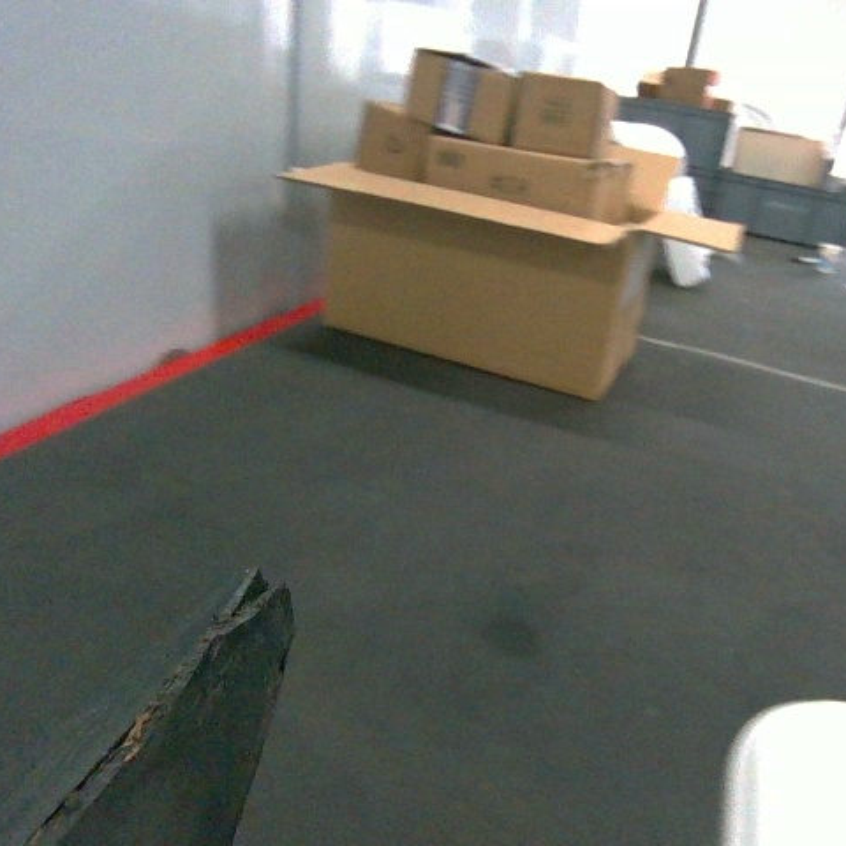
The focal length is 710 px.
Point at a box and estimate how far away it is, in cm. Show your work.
Position in the image: (563, 118)
Endpoints: (517, 109), (610, 122)
Apparent size = √((610 − 517)² + (122 − 109)²) = 94 px
True size ≈ 13.3 cm
Distance from the camera = focal length × true size ÷ apparent size = 710 × 13.3 ÷ 94 = 100.5 cm
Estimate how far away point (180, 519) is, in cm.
64.5
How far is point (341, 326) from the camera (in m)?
1.114
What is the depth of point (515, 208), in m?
0.922
